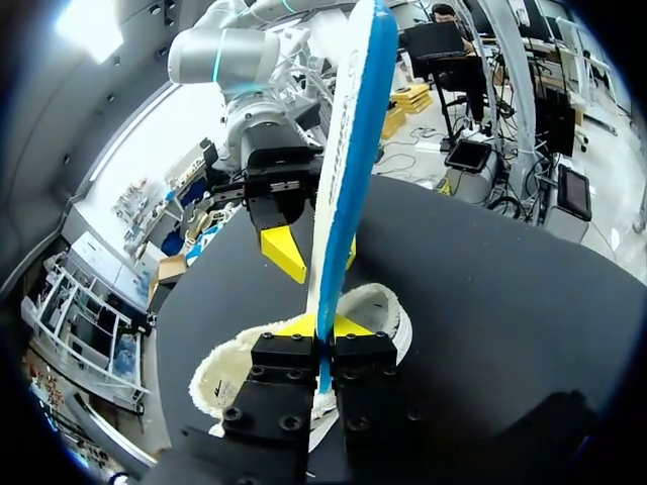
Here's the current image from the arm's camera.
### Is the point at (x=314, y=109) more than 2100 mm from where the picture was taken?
No.

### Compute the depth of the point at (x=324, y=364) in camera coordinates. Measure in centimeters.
9.7 cm.

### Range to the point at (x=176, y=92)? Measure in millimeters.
2776 mm.

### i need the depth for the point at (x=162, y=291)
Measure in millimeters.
989 mm.

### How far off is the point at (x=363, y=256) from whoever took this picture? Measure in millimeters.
270 mm.

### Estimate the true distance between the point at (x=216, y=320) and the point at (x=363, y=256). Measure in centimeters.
28.9 cm.

